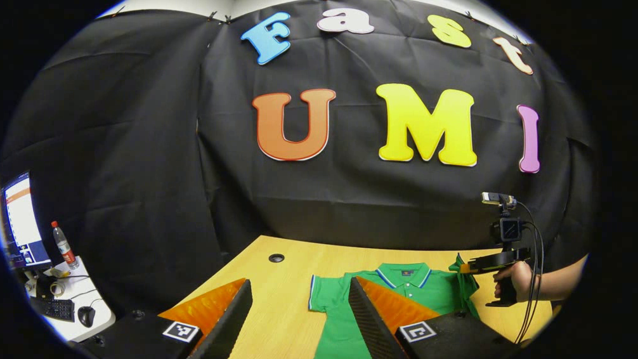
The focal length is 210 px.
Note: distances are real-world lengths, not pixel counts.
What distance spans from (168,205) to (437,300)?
90.1 cm

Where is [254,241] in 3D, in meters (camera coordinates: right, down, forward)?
(-0.234, 0.256, 0.680)

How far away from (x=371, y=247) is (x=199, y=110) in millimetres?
916

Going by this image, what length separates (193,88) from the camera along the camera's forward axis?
0.646 meters

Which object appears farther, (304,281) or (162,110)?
(162,110)

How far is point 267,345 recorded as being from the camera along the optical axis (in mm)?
237

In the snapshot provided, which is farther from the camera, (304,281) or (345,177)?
(345,177)

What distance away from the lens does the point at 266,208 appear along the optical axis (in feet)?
2.455

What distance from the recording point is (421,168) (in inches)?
22.76

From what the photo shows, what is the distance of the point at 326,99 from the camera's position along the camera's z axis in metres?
0.636

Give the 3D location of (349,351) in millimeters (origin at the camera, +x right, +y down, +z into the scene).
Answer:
(63, 337, 228)

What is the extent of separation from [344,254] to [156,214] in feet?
2.234

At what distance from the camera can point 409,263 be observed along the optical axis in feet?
1.765

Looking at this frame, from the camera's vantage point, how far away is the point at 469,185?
0.535 metres

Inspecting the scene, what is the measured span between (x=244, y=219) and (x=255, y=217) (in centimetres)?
5.4

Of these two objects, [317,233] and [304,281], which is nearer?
[304,281]

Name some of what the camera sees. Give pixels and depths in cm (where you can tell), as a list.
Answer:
- bottle [63,244]
- shirt [345,349]: 23.5 cm
- monitor [22,219]
- keyboard [54,309]
- side desk [85,324]

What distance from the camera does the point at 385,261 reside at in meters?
0.559
